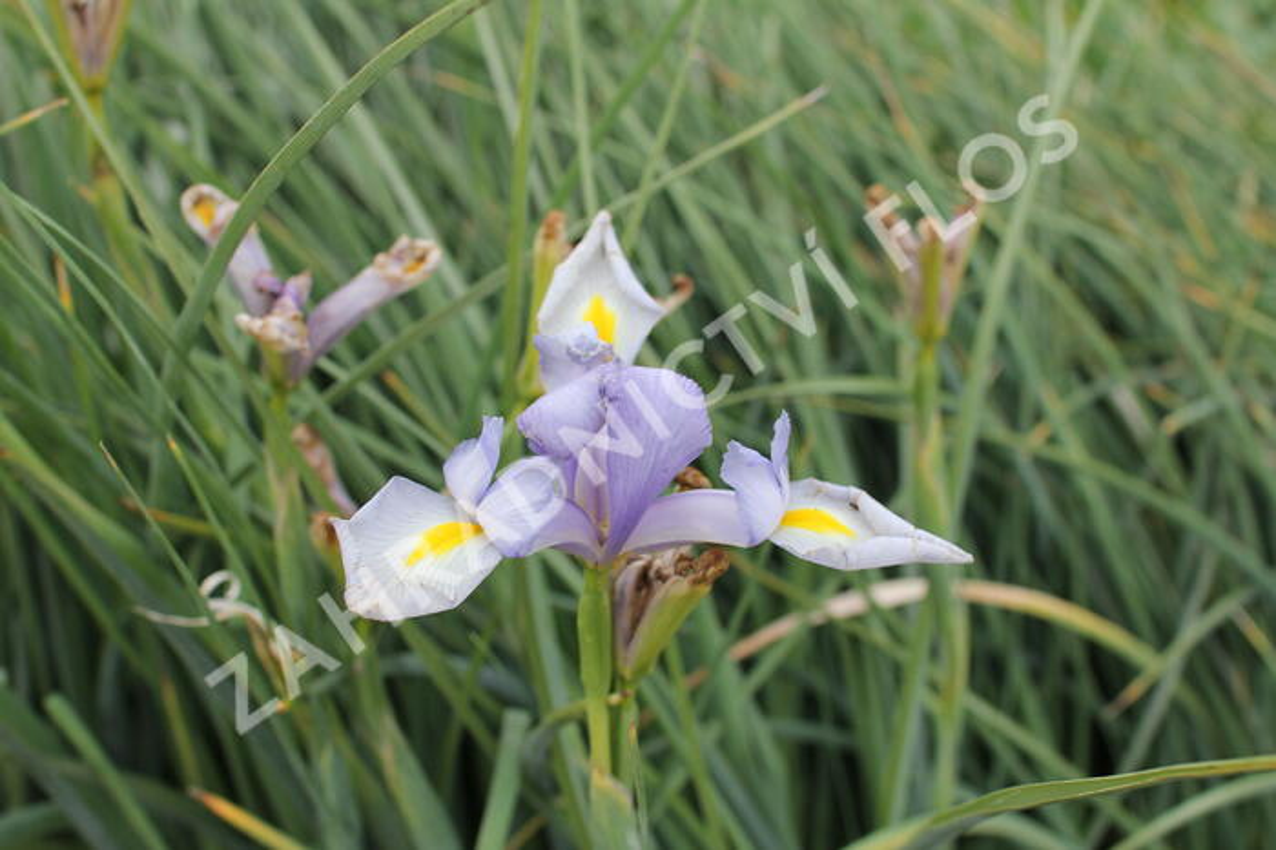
- What's the depth to the green sheath at flower base at (658, 602)? Round it. Write numbers in words.
- Thirty centimetres
- what is distance of the iris flower at (604, 471) to the camera
Round it. Write numbers in words.
- Twenty-nine centimetres
- Measure the yellow blotch on petal at (442, 540) to the green sheath at flower base at (658, 602), straight line. Round it. Write numbers in words.
- Four centimetres
- Which of the yellow blotch on petal at (442, 540) and the point at (82, 51) is at the greater distance from the camera?
- The point at (82, 51)
- How much distance separates the camera from the point at (644, 500)? Round it. Write numbers in words.
- Twenty-nine centimetres
- How far away does the point at (580, 349) sit from the point where this was shot? Round it. Write numbers in words.
- Thirty centimetres
